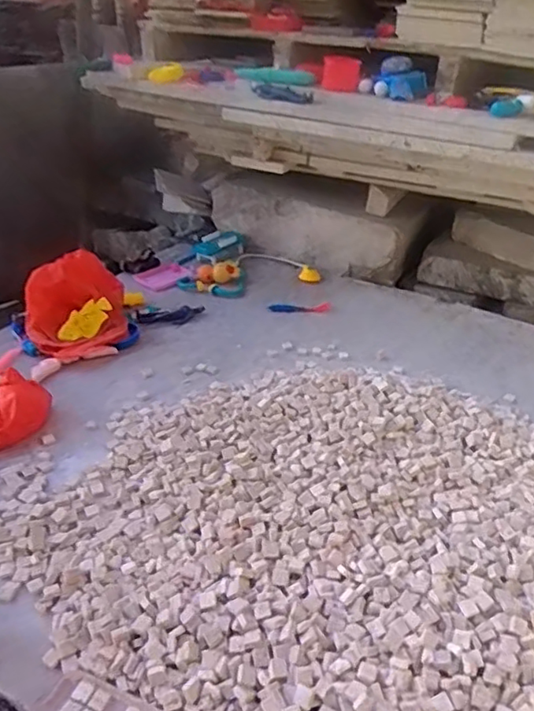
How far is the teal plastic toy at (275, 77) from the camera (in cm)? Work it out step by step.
Edge pixels: (234, 72), (316, 79)
Actual size ≈ 14.2 cm
Apparent size = sqrt((316 - 234)^2 + (79 - 72)^2) = 82 px
Focal length ≈ 600 px
Depth = focal length * actual size / apparent size = 600 * 14.2 / 82 = 103.9 cm
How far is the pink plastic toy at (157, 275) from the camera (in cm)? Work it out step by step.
Edge pixels: (140, 285), (186, 268)
Actual size ≈ 10.2 cm
Apparent size = sqrt((186 - 140)^2 + (285 - 268)^2) = 49 px
Depth = focal length * actual size / apparent size = 600 * 10.2 / 49 = 124.9 cm
